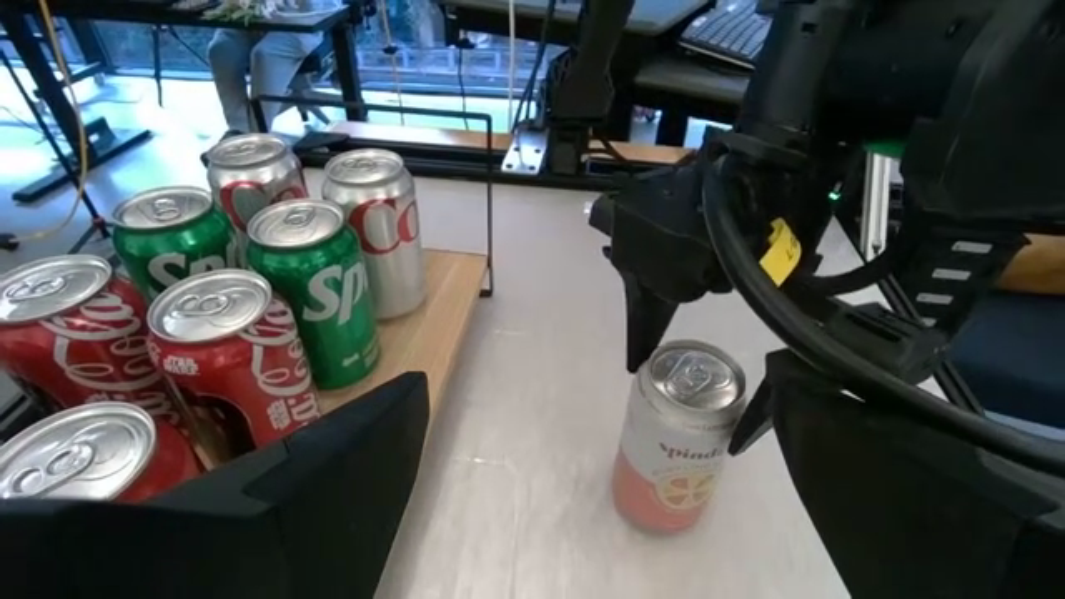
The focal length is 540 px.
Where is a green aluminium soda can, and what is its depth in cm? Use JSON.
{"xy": [305, 255], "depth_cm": 30.9}
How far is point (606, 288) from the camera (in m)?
0.563
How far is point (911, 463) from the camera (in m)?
0.070
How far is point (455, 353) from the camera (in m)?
0.411
